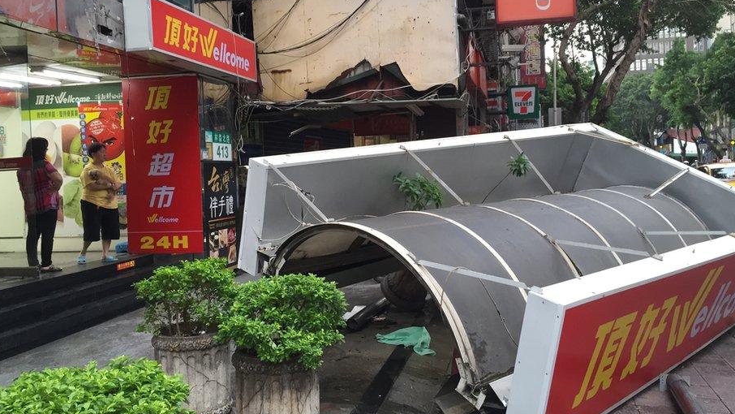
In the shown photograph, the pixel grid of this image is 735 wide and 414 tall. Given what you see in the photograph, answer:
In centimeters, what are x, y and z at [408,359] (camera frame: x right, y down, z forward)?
(45, 168, 652)

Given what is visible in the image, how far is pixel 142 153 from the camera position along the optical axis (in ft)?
30.4

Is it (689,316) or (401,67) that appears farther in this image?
(401,67)

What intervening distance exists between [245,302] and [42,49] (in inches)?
211

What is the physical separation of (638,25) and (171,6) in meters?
16.0

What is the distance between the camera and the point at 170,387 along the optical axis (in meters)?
2.49

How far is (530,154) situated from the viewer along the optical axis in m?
8.14

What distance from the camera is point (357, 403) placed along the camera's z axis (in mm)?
5324

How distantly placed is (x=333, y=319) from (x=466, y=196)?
3915 millimetres

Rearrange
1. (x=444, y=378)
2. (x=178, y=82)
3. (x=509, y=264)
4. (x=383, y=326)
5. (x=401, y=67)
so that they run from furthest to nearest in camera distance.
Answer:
(x=401, y=67) → (x=178, y=82) → (x=383, y=326) → (x=444, y=378) → (x=509, y=264)

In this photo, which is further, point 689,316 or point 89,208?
point 89,208

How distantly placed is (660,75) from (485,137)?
42923 mm

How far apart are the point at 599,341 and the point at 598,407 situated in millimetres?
687

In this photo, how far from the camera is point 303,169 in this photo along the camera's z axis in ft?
19.2

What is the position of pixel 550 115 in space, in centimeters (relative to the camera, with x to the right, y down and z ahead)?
(574, -287, 1850)

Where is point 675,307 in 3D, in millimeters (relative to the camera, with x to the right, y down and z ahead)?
(2588, 842, 4986)

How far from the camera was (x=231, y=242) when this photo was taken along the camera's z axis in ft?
32.7

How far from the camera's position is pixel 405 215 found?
547 centimetres

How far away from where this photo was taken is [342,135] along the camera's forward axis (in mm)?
16552

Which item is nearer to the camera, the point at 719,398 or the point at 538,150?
the point at 719,398

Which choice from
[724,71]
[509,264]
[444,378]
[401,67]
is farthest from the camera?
[724,71]

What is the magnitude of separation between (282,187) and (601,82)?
19.3 meters

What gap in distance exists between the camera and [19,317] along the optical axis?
6.26 meters
